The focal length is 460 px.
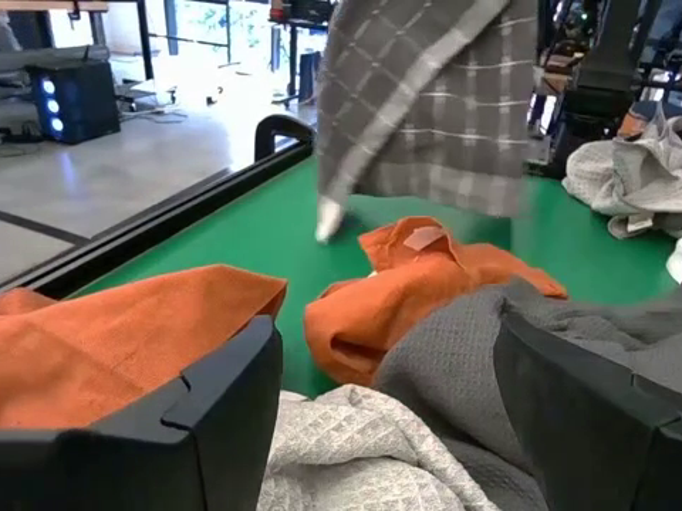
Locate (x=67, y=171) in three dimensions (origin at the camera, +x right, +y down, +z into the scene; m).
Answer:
(-1.789, -0.553, 3.003)

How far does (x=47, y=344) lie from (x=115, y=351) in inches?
1.15

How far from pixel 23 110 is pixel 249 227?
13.345ft

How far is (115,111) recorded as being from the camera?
3649 millimetres

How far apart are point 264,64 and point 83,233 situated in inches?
120.07

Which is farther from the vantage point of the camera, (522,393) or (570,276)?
(570,276)

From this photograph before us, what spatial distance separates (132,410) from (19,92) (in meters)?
4.381

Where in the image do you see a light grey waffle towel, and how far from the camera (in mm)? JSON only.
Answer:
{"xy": [354, 447], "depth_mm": 200}

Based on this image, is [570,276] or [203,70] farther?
[203,70]

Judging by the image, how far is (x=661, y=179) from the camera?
1.873 ft

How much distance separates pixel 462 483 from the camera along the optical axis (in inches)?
8.02

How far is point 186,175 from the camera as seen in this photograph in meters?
3.078

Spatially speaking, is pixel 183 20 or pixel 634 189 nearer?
pixel 634 189

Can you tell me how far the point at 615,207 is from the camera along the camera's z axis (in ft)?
1.944

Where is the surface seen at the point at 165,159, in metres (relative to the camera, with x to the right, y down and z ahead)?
(-1.265, -0.692, 3.321)

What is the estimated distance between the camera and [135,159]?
3277 millimetres

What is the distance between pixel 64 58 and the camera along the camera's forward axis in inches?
133.09

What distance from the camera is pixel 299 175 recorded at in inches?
25.49
